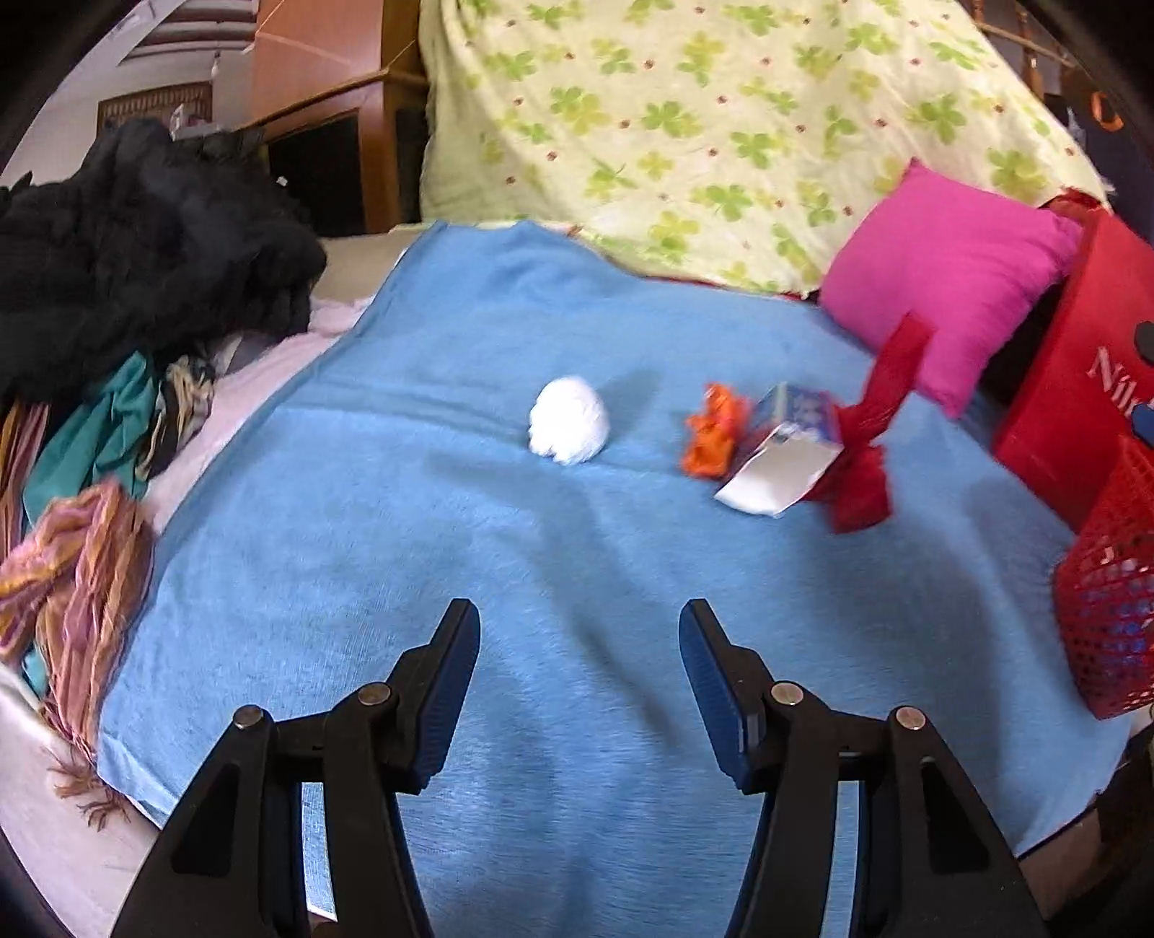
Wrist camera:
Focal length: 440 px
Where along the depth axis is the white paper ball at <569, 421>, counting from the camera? 27.4 cm
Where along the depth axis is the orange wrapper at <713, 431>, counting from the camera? 26.6 cm
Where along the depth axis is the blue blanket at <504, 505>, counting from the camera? 25.7 cm
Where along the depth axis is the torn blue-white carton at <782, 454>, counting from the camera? 22.3 cm
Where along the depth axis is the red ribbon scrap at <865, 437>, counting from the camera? 22.8 cm
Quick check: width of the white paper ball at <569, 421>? 5.3 cm
